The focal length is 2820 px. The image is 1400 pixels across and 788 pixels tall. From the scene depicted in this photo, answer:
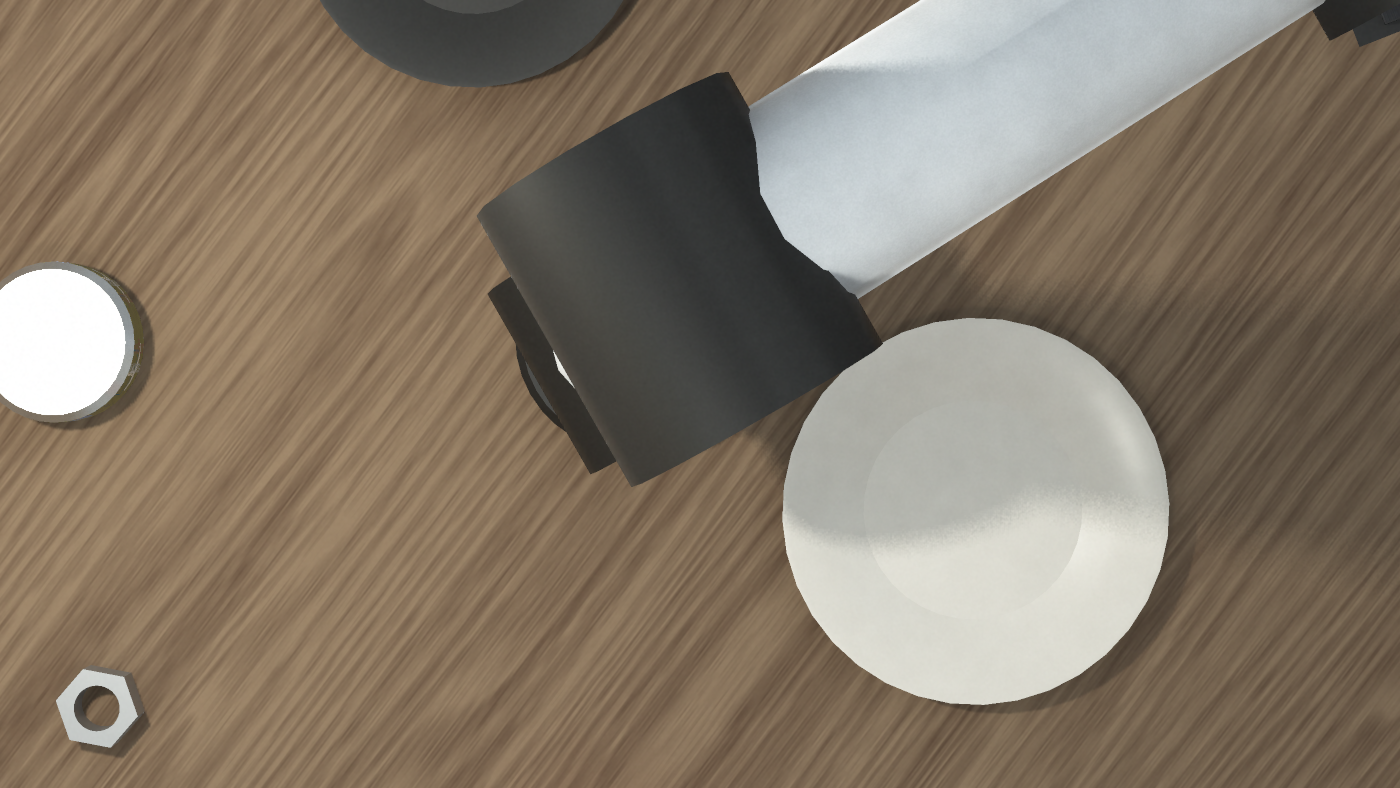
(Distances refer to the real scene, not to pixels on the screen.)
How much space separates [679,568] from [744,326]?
0.686m

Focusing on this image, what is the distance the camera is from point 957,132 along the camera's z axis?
34.32 inches

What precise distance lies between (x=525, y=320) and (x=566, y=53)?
0.791 feet

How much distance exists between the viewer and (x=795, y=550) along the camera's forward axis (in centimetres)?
150.3

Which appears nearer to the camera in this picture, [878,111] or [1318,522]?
[878,111]

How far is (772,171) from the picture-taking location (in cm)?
86.4

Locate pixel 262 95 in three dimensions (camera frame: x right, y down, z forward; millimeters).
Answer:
(-235, -161, 1516)

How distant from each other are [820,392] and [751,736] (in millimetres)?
190

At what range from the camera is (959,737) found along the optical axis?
5.000 ft

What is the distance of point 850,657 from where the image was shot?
150.4 centimetres

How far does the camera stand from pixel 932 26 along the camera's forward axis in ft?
2.898

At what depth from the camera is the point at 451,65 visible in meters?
1.503

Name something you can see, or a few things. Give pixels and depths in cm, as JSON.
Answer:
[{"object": "nut", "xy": [77, 717], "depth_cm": 150.4}, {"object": "plate", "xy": [975, 511], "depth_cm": 151.8}]

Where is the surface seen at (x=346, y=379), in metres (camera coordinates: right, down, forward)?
(-0.191, -0.008, 1.519)

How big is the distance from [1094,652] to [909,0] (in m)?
0.364

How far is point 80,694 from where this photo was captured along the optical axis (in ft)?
4.948

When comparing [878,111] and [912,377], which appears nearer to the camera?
[878,111]
